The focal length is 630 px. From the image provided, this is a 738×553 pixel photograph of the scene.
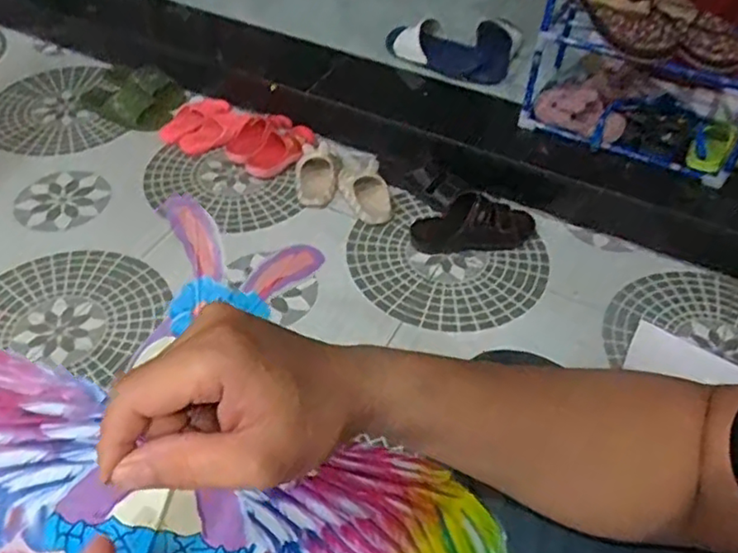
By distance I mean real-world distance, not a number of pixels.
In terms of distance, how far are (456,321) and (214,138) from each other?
26.77 inches

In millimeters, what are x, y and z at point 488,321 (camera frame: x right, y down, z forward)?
(207, 79, 1086)

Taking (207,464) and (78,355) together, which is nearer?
(207,464)

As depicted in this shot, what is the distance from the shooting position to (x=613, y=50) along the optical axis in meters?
1.12

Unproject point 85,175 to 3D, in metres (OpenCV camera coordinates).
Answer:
(-0.599, -0.213, 1.330)

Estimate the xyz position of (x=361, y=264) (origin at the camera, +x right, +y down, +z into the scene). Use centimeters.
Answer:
(-1.4, -2.1, 116.4)

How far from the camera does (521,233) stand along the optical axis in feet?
4.03

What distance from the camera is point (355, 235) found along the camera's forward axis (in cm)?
121.8

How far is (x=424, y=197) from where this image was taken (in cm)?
126.8

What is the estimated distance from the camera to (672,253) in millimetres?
1184

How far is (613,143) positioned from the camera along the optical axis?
1.21m

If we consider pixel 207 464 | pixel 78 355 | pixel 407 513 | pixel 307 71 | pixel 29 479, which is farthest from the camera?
pixel 307 71

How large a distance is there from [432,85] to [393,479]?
1134 millimetres

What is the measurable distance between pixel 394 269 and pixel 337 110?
16.21 inches

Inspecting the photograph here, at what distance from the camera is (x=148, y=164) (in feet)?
4.35

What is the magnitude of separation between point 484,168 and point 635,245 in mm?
321

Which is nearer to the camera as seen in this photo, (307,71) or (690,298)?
(690,298)

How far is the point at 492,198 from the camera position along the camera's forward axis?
1229 mm

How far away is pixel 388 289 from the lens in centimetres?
112.5

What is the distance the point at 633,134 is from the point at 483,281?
407 mm

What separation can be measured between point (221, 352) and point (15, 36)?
1.76m

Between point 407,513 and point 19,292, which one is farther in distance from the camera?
point 19,292

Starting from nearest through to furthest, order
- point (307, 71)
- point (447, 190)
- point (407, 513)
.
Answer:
point (407, 513)
point (447, 190)
point (307, 71)
